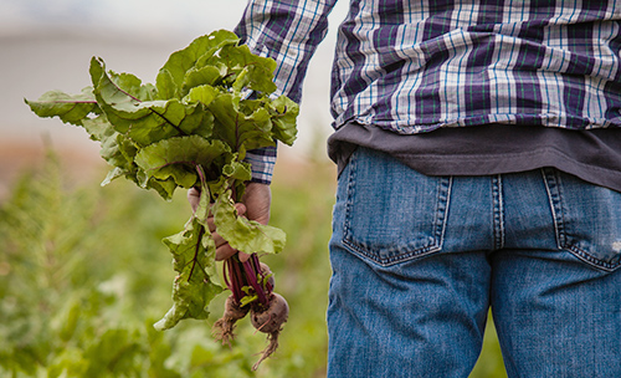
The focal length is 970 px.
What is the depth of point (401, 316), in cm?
125.7
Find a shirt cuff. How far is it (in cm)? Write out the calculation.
Position in the image: (261, 164)
Edges: (261, 148), (261, 183)
Span in pixels = 183 - 148 = 35 px
Real span ≈ 5.1 cm
Depth = focal length · real span / span in pixels = 970 · 5.1 / 35 = 141.3 cm
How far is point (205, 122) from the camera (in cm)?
132.7
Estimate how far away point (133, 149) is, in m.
1.329
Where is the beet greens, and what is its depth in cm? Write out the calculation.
Position in the image: (190, 152)
Edges: (165, 62), (245, 304)
Span in pixels = √((245 - 165)² + (304 - 62)²) = 255 px
Real span ≈ 35.3 cm
Depth = focal length · real span / span in pixels = 970 · 35.3 / 255 = 134.3 cm
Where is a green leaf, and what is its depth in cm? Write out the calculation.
Position in the image: (191, 275)
Edges: (185, 317), (196, 220)
Span in pixels = √((196 - 185)² + (317 - 220)²) = 98 px
Real span ≈ 13.8 cm
Depth = focal length · real span / span in pixels = 970 · 13.8 / 98 = 136.6 cm
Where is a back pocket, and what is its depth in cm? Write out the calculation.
Position in the image: (393, 209)
Edges: (349, 162), (432, 251)
Span in pixels = √((432 - 349)² + (251 - 162)²) = 122 px
Real span ≈ 16.0 cm
Depth = focal length · real span / span in pixels = 970 · 16.0 / 122 = 127.2 cm
